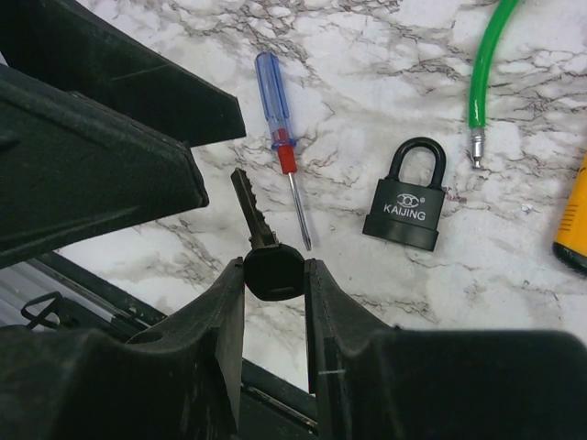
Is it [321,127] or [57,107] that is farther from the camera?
[321,127]

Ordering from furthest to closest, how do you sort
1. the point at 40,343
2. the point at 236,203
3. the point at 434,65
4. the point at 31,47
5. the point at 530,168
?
the point at 236,203, the point at 434,65, the point at 530,168, the point at 31,47, the point at 40,343

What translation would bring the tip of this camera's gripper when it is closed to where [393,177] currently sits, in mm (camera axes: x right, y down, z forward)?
(85, -56, 143)

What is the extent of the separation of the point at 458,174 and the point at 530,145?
0.055 m

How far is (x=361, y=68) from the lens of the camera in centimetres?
32.2

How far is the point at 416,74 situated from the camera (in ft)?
0.997

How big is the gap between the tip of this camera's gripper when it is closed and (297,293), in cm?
1.2

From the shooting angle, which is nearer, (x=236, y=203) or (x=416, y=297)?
(x=416, y=297)

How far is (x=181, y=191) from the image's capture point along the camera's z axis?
0.263 feet

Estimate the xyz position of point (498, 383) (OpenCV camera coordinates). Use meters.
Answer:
(0.018, 0.014, 0.032)

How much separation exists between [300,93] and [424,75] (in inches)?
4.41

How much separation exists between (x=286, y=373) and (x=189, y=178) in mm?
298

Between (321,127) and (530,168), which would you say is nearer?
(530,168)

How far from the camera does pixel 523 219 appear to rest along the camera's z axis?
0.271m

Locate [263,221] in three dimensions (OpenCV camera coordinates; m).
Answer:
(-0.012, 0.000, 0.137)

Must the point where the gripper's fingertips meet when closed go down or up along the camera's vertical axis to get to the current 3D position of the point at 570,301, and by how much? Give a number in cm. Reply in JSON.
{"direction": "down", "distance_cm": 3.8}

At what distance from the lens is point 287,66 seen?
1.145 feet

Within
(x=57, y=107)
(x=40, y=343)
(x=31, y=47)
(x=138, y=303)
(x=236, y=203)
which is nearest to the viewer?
(x=40, y=343)

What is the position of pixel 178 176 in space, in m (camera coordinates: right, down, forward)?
(-0.026, -0.010, 0.079)

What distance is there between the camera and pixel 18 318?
47.6 cm

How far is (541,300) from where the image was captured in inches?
10.41

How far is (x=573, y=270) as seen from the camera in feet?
0.805

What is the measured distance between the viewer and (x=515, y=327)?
27.2 centimetres

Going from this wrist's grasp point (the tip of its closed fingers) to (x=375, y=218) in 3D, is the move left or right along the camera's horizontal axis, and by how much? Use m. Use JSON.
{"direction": "right", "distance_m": 0.069}

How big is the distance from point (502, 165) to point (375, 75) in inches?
5.13

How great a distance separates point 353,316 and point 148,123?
10.5cm

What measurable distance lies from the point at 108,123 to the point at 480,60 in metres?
0.292
